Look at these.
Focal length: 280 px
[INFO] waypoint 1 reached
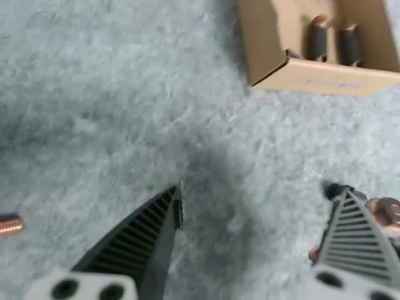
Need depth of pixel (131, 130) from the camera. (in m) 0.21
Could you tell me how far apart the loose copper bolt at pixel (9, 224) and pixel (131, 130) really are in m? 0.09
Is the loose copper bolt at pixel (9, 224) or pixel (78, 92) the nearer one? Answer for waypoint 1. loose copper bolt at pixel (9, 224)
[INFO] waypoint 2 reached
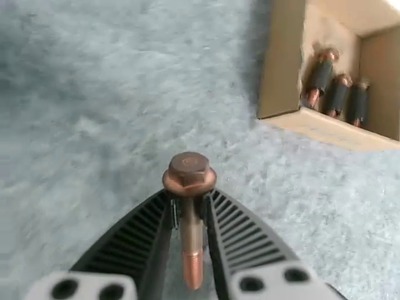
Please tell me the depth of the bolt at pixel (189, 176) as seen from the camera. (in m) 0.10
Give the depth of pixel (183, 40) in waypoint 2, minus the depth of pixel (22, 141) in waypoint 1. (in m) 0.06
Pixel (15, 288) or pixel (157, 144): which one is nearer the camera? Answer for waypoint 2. pixel (15, 288)
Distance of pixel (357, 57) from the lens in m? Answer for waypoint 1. 0.31
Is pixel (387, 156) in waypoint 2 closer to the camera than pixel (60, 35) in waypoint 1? Nope
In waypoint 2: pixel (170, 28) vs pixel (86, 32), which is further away pixel (170, 28)
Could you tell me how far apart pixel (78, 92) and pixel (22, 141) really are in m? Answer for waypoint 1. 0.05
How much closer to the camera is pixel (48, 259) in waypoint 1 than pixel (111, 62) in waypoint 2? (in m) 0.03
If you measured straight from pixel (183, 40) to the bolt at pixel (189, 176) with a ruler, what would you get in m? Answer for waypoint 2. 0.16
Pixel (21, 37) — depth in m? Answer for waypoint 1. 0.19
